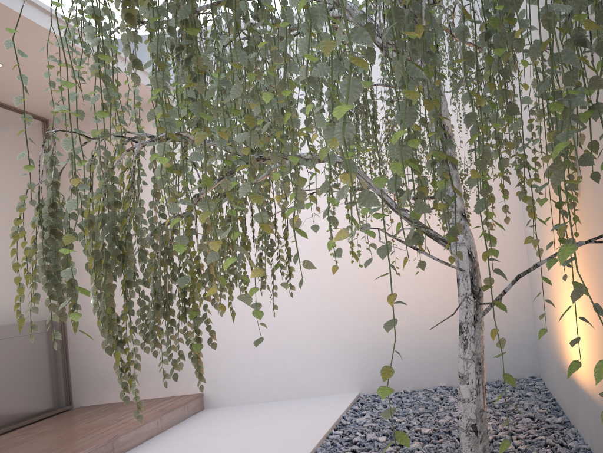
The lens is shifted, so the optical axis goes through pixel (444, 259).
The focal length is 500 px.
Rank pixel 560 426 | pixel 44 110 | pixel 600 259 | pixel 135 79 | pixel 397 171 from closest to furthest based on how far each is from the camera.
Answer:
pixel 397 171, pixel 135 79, pixel 600 259, pixel 560 426, pixel 44 110

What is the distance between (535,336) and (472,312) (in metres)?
2.50

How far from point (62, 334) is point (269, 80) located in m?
4.54

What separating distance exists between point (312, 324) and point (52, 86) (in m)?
2.94

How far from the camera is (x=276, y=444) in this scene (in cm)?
297

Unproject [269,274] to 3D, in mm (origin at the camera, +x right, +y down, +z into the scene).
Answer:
(-1427, 121, 4126)

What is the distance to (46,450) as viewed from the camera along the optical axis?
2.94 meters

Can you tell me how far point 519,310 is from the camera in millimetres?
4026

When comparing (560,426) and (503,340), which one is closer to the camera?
(503,340)

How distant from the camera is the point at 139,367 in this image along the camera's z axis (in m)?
1.44

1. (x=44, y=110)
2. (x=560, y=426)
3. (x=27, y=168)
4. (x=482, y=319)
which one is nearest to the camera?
(x=27, y=168)

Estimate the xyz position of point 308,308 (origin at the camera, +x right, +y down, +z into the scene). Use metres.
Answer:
(-1.09, 0.40, 4.11)

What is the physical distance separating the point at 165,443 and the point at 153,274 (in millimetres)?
2424

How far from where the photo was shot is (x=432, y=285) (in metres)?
4.06

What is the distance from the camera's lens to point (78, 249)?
13.8 ft

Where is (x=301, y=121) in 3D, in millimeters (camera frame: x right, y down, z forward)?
(-1182, -1150, 4128)

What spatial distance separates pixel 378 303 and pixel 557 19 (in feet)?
11.5

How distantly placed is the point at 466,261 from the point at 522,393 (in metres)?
2.20

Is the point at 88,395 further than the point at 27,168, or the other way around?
the point at 88,395

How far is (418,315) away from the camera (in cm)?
406

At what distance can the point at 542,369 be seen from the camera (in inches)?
149

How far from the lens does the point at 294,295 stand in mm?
4113

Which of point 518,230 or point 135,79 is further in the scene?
point 518,230
